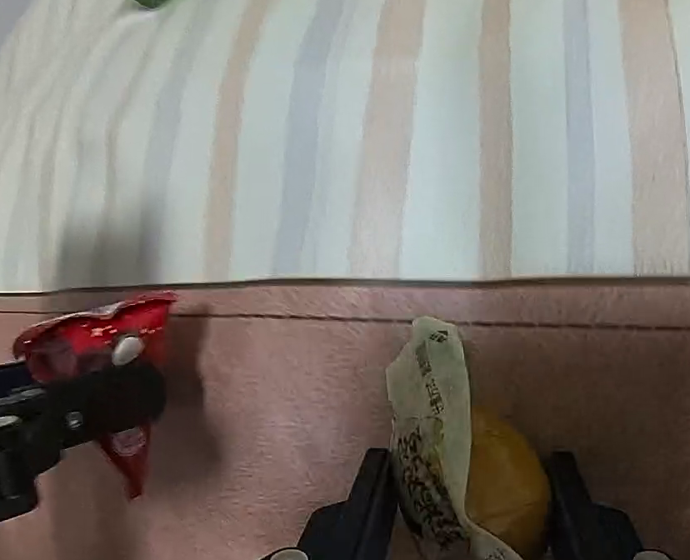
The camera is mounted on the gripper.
Q: Which has the lower depth value, the pastry at pixel (x=506, y=492) or point (x=605, y=15)?
A: pastry at pixel (x=506, y=492)
Q: does point (x=202, y=367) exceed 20 inches in distance from the camera
A: no
Q: Of the two, point (x=551, y=34) and point (x=636, y=277), which one is farther back?
A: point (x=551, y=34)
Q: Depth of point (x=146, y=191) from the viewer? [inches]
A: 8.7
